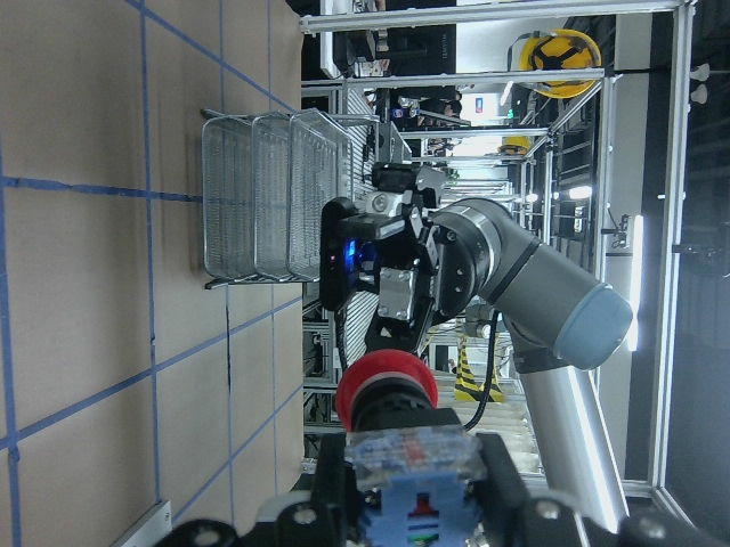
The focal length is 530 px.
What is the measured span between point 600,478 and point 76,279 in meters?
0.594

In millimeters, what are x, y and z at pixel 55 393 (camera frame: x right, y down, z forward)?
(-326, 123, 551)

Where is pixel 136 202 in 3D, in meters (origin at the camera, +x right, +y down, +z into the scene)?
(-0.299, -0.095, 0.682)

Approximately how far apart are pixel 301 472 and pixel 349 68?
4.539 ft

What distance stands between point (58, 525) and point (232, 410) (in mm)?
442

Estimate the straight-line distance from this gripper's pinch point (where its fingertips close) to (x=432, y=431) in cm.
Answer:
2.6

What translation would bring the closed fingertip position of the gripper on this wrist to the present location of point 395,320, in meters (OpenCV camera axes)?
(0.004, -0.031, 0.152)

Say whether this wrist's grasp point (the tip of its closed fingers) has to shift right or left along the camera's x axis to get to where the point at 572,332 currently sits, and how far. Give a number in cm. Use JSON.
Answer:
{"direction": "right", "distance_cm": 15.9}

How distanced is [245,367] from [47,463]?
1.719ft

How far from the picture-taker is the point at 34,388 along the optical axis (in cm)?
52.5

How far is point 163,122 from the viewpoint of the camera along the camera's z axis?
74.0cm

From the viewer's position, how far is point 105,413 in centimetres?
63.3

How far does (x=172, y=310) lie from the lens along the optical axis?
0.777 metres

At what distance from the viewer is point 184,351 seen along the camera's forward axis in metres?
0.815

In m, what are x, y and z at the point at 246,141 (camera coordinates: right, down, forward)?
(-0.192, -0.212, 0.836)

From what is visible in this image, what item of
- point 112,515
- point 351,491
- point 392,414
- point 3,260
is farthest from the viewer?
point 112,515

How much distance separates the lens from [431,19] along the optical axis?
1244 millimetres

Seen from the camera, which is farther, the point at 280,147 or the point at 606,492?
the point at 280,147

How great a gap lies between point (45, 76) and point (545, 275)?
519mm

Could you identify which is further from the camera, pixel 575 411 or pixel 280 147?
pixel 280 147

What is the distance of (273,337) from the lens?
1.208 metres

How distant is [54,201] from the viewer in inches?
21.43

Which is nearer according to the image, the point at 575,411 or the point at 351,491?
the point at 351,491

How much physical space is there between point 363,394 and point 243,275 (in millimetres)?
706

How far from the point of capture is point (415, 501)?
124 millimetres

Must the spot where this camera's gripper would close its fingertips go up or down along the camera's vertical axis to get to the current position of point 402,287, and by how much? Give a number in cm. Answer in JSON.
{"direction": "up", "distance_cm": 5.1}

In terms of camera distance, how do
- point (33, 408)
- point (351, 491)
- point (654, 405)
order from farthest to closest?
point (654, 405) → point (33, 408) → point (351, 491)
